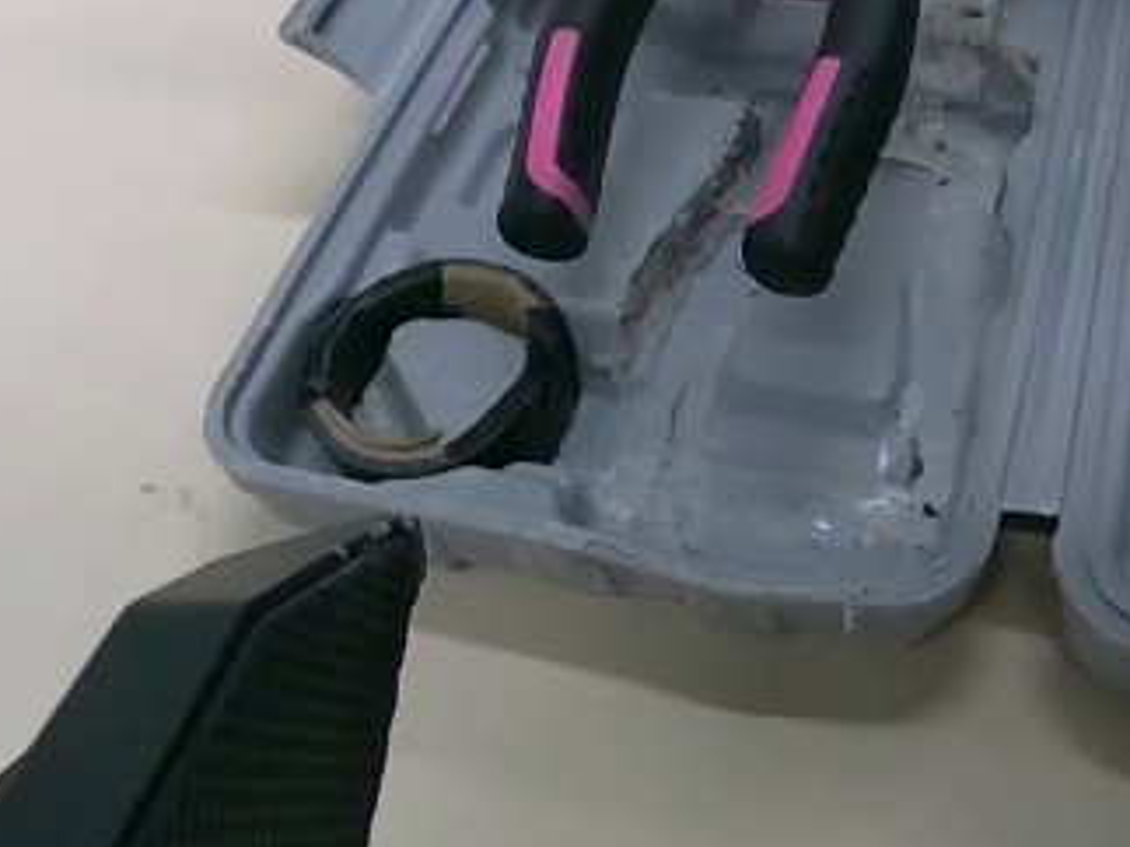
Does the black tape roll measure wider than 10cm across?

No

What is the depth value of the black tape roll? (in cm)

21.7

